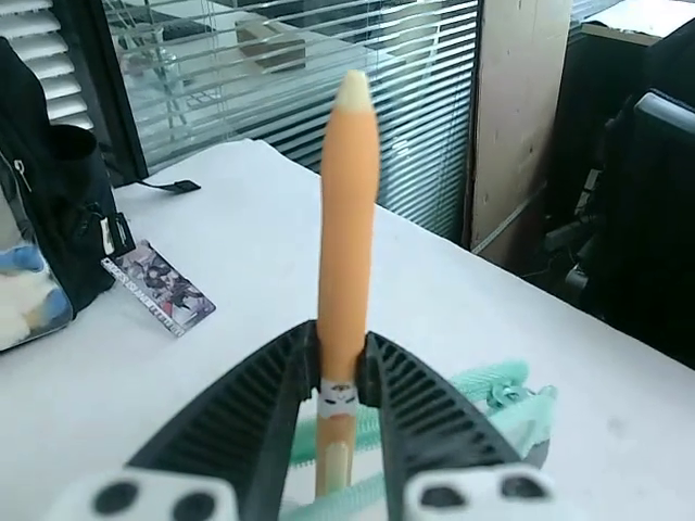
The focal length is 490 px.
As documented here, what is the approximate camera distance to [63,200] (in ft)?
1.369

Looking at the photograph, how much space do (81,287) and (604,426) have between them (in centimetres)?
46.2

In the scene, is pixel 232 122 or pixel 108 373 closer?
pixel 108 373

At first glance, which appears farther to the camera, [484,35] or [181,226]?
[484,35]

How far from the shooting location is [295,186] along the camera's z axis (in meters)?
0.647

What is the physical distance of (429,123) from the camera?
1.139m

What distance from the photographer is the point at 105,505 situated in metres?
0.071

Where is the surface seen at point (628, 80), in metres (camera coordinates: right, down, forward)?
(0.739, -0.494, 1.348)

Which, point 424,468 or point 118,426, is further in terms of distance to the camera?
point 118,426

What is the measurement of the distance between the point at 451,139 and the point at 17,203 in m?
1.013

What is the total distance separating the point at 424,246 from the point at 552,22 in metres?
0.912

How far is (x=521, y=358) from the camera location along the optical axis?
0.433 m

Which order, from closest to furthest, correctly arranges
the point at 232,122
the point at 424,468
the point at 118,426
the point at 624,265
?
the point at 424,468, the point at 118,426, the point at 624,265, the point at 232,122

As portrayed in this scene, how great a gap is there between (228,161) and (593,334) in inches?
20.11

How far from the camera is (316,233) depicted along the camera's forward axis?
1.868ft

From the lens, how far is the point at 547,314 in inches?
18.71

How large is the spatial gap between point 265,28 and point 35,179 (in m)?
0.471

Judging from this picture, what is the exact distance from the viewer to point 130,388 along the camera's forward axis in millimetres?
403

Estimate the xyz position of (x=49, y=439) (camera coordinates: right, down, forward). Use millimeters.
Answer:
(-231, 133, 365)

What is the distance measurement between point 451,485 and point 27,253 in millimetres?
423

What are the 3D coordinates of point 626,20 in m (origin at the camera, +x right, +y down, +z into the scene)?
(0.739, -0.667, 1.355)

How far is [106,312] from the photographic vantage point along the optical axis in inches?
18.35

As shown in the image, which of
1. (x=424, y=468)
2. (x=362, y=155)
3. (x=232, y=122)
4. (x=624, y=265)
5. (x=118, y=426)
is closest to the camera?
(x=424, y=468)
